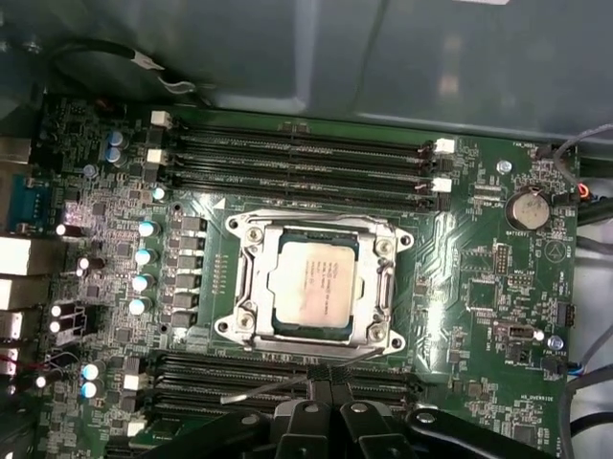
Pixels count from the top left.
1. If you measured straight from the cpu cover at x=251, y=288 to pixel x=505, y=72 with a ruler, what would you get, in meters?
Estimated: 0.151 meters.
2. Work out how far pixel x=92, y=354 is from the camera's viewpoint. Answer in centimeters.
It's roughly 20.3 centimeters from the lens.
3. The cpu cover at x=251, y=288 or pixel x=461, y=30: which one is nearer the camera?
Pixel x=461, y=30 is in front.
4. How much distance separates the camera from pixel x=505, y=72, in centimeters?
14.7 centimeters, roughly.
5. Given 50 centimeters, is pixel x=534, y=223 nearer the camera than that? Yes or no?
Yes
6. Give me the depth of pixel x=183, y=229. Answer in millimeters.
About 200 millimeters.
